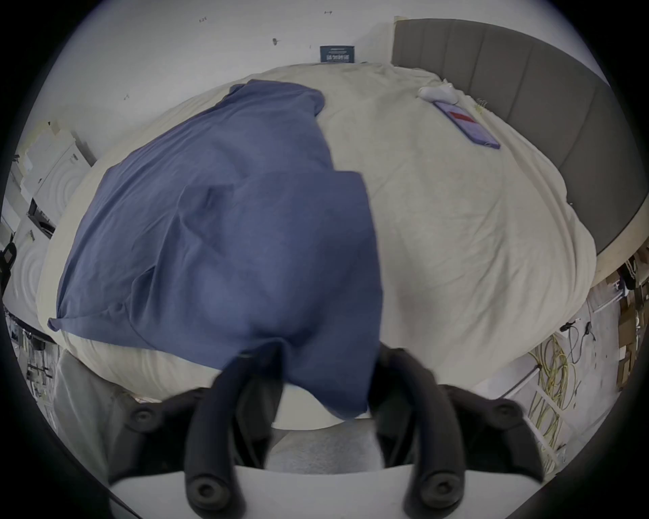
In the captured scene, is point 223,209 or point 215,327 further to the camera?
point 223,209

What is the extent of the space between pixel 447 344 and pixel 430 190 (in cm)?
14.0

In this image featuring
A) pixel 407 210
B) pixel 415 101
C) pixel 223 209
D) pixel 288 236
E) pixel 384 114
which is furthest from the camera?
pixel 415 101

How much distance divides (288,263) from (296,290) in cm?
2.5

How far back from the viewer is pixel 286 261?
0.169 meters

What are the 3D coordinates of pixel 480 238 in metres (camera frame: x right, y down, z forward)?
(0.142, -0.020, 0.138)

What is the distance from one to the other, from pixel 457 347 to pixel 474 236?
0.325 feet

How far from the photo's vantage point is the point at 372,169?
177 mm

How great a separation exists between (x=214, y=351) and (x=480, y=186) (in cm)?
33.9

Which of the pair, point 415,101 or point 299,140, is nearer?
point 299,140

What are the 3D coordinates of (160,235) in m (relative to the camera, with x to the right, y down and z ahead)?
(-0.179, -0.026, 0.158)

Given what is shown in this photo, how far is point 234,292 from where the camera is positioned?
164 millimetres

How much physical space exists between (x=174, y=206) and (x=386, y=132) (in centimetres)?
28.0

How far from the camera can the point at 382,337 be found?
114 mm

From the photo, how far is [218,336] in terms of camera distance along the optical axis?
15.9 cm

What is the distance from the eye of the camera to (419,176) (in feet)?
0.562

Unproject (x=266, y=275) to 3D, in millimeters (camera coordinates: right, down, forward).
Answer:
(-52, 14, 167)

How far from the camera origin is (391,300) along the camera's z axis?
0.123 m

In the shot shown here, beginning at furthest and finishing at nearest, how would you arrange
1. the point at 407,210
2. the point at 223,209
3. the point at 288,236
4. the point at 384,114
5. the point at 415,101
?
the point at 415,101, the point at 384,114, the point at 223,209, the point at 288,236, the point at 407,210

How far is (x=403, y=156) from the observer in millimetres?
187

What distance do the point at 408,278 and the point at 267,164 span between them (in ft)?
0.565

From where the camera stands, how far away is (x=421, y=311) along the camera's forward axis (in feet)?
0.389

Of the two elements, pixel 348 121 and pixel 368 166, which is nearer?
pixel 368 166
